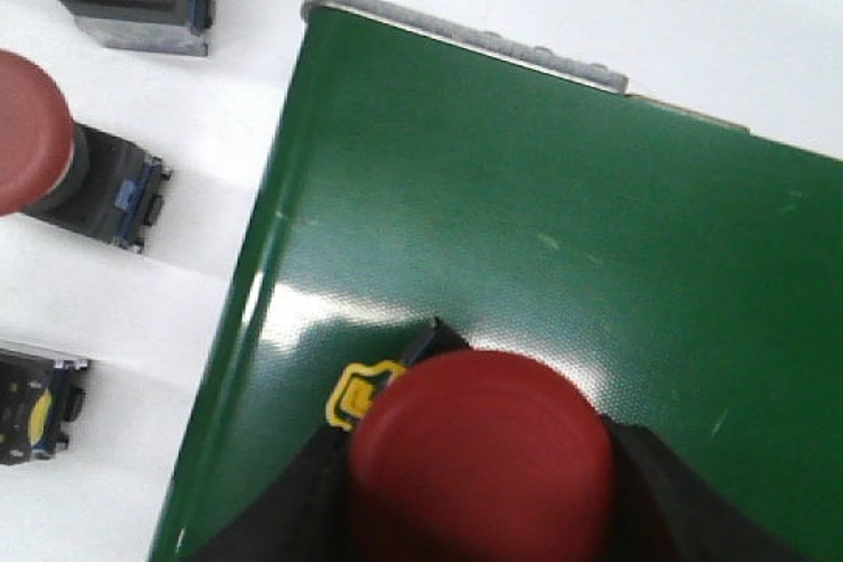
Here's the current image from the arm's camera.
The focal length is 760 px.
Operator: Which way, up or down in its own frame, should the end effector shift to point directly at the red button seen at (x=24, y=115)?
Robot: It's up in the gripper's frame.
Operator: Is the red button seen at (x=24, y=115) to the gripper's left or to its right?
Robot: Left, no doubt.
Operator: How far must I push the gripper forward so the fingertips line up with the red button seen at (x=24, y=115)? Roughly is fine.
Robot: 8 centimetres forward.
